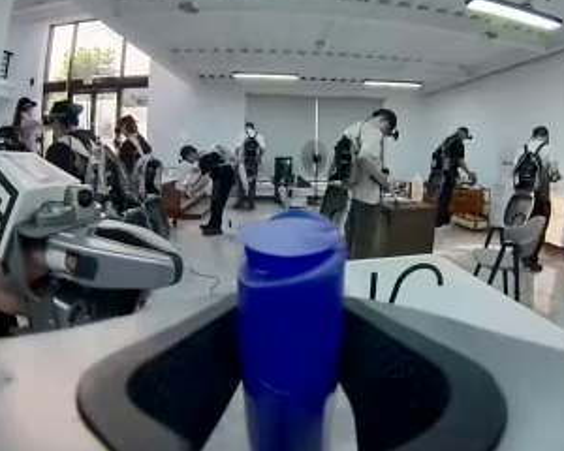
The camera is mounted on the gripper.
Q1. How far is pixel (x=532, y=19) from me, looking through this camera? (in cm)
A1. 165.0 centimetres

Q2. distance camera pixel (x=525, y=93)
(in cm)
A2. 319.0 centimetres

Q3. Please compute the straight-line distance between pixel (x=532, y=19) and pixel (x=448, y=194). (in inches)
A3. 110.1 inches

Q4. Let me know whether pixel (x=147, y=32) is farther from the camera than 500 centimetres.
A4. nope

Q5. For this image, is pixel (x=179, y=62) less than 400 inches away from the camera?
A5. yep

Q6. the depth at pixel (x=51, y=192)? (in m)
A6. 0.214 metres

